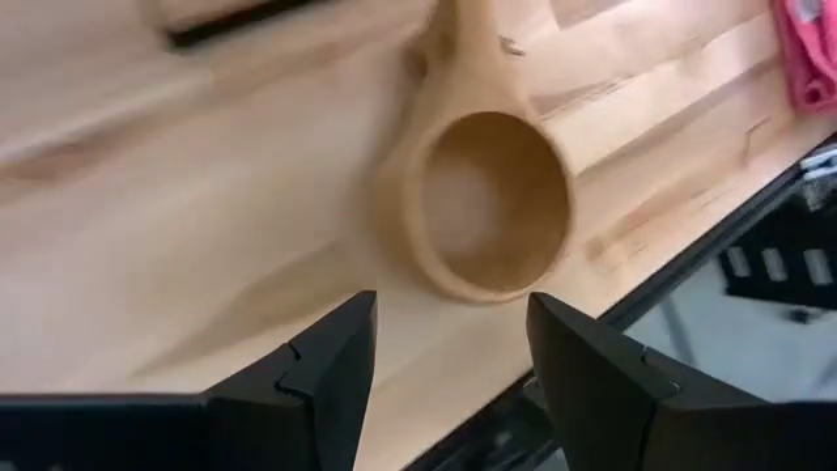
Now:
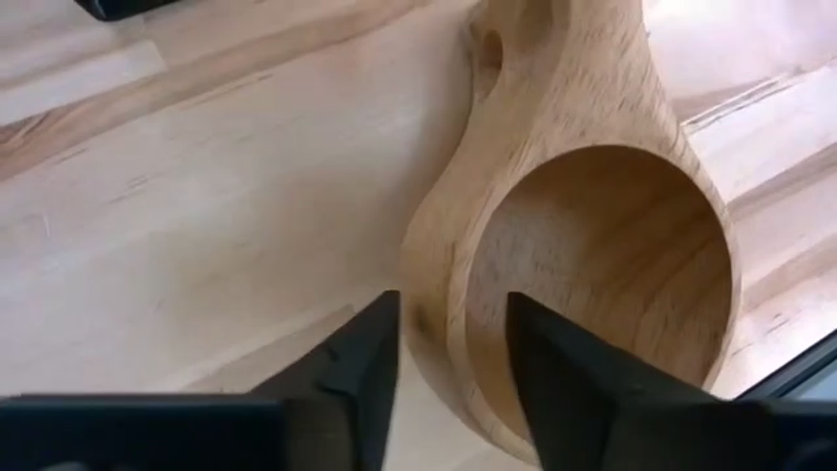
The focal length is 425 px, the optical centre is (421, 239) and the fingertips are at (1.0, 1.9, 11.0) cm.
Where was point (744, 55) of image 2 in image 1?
[594, 65]
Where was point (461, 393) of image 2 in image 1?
[425, 275]
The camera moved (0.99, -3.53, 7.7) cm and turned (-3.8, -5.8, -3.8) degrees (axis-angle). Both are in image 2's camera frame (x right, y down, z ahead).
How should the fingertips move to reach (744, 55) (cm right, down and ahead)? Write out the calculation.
In image 1: (594, 65)
Lens distortion: small
Corrected for the turn = (594, 65) rotated by (3.8, 5.8, 3.8) degrees = (666, 36)
Shift in x = 666 − 744 = -78 px
Pixels from centre = 666 − 421 = 245 px
Depth = (focal length × move right − pixels from centre × move ahead) / shift = (425 × 0.99 − 245 × 7.7) / (-78) = (420.75 − 1886.5) / (-78) = -1465.75 / (-78) = 18.8 cm
Right of the camera ≈ 14.5 cm
Down from the camera ≈ -8.2 cm
From the fingertips = (right, down, depth) − fingertips = (14.5, -8.2, 18.8) − (1.0, 1.9, 11.0) = (13.5, -10.1, 7.8) cm
Is that point where the fingertips would close? no
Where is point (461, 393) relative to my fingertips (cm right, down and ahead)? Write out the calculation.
In image 1: (425, 275)
Lens distortion: small
Corrected for the turn = (425, 275) rotated by (3.8, 5.8, 3.8) degrees = (467, 248)
Shift in y = 248 − 393 = -145 px
Pixels from centre = 248 − 239 = 9 px
Depth = (focal length × move down − pixels from centre × move ahead) / shift = (425 × (-3.53) − 9 × 7.7) / (-145) = (-1500.25 − 69.3) / (-145) = -1569.55 / (-145) = 10.8 cm
Right of the camera = (x − centre x) × depth / focal length = (461 − 421) × 10.8 / 425 = 1.0 cm
Down from the camera = (y − centre y) × depth / focal length = (393 − 239) × 10.8 / 425 = 3.9 cm
From the fingertips = (right, down, depth) − fingertips = (1.0, 3.9, 10.8) − (1.0, 1.9, 11.0) = (0.0, 2.0, -0.2) cm
Is that point where the fingertips would close? no
